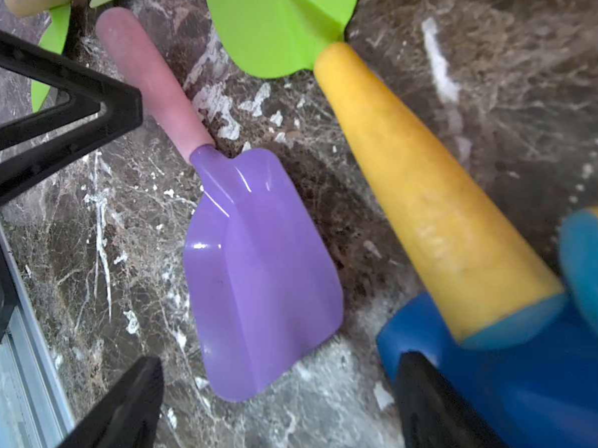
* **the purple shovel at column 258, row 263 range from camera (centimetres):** 13.0
